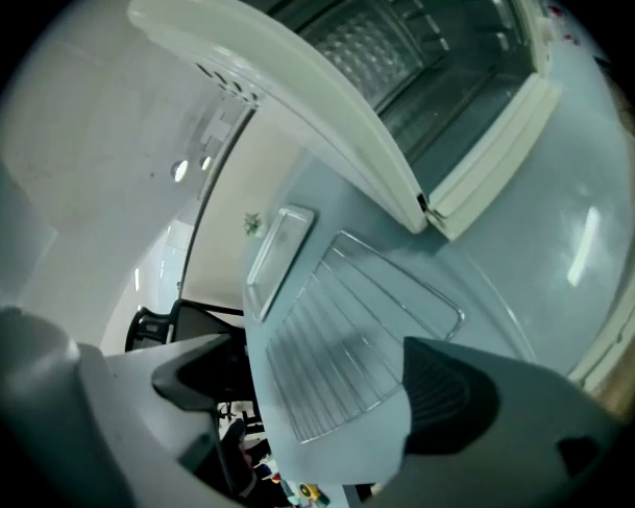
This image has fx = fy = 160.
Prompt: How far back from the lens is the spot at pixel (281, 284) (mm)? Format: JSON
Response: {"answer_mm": 355}

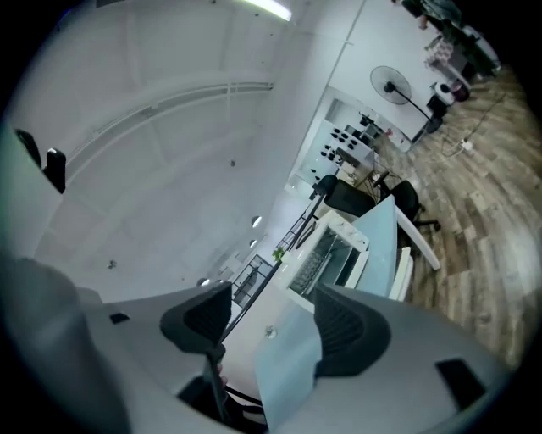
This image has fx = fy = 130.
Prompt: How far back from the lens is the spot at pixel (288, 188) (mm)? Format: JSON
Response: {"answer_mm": 4819}

